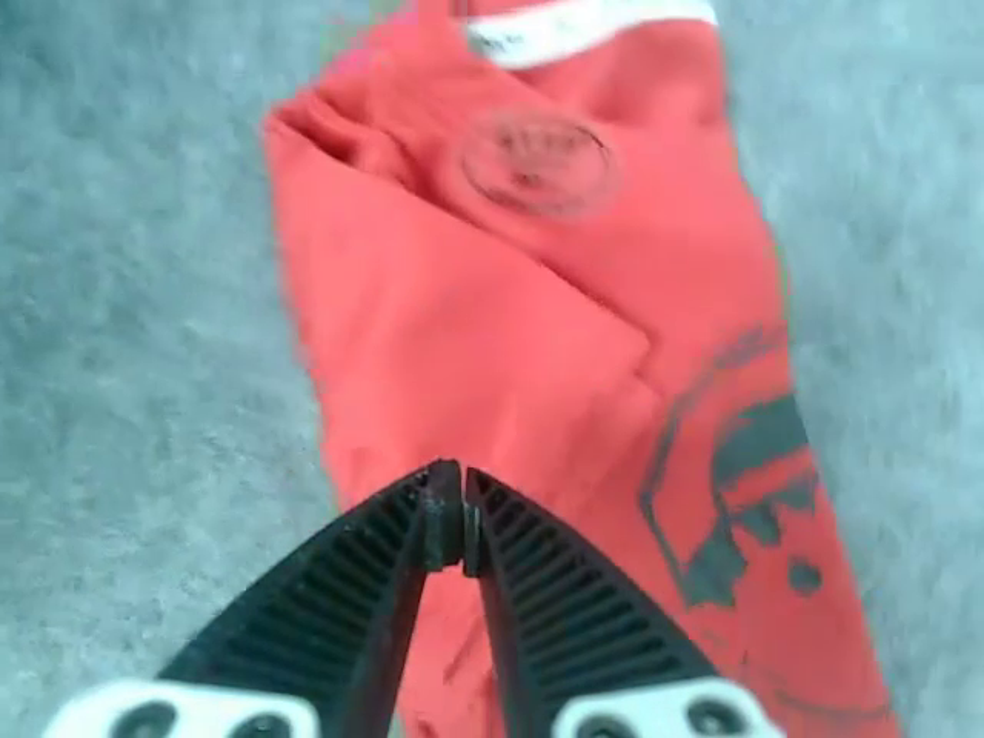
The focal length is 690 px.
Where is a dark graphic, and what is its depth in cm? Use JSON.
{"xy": [531, 162], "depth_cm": 16.6}
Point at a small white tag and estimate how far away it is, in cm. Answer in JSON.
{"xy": [541, 34], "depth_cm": 15.8}
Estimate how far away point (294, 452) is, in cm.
18.5
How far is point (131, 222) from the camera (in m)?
0.166
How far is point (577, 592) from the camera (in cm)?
9.7
